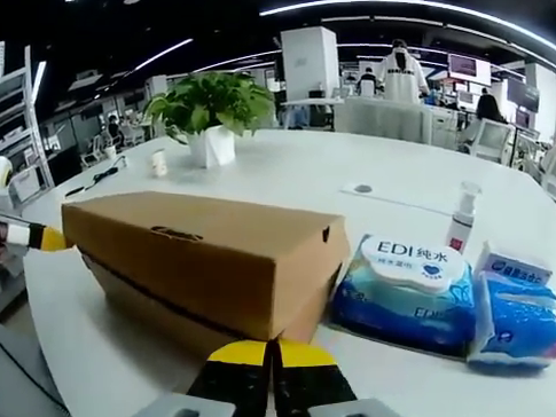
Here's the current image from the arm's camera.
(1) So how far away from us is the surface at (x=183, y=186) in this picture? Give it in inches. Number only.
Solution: 24.1
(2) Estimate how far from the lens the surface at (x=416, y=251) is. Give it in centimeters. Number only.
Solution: 20.8
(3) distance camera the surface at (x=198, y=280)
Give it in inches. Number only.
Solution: 4.4
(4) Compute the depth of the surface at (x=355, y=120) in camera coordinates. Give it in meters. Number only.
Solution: 1.113
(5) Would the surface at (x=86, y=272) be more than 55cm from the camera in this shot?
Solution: no
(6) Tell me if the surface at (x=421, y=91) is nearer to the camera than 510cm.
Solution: yes
